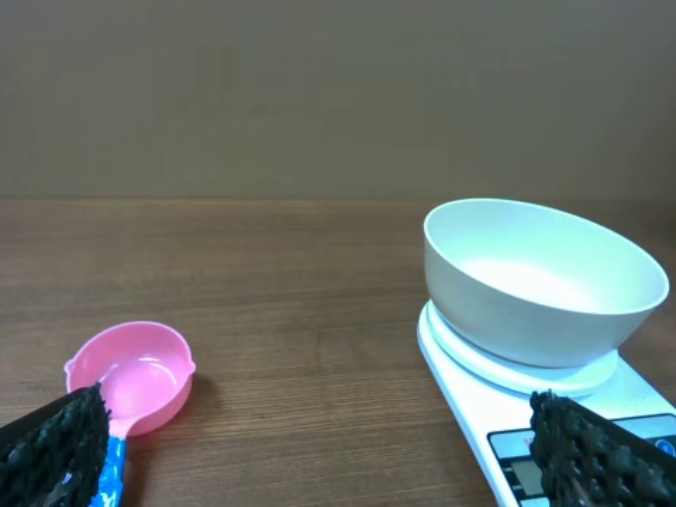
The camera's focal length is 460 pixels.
<question>Tell which is farther away: the spot at pixel (482, 302) or the spot at pixel (661, 320).
1. the spot at pixel (661, 320)
2. the spot at pixel (482, 302)</question>
<answer>1</answer>
<question>what is distance of the spot at pixel (669, 485) to the camera
1. 4.1 cm
2. 6.2 cm</question>
<answer>2</answer>
<question>Camera-wise, the spot at pixel (576, 73) or the spot at pixel (142, 295), which is closer?
1. the spot at pixel (142, 295)
2. the spot at pixel (576, 73)</question>
<answer>1</answer>
<question>Depth estimate for the spot at pixel (659, 275), please.
1. 31.5 cm
2. 56.1 cm</question>
<answer>1</answer>
<question>Estimate the distance from the camera to the spot at pixel (362, 196).
1. 65.2 cm
2. 38.1 cm
3. 111.7 cm</question>
<answer>1</answer>
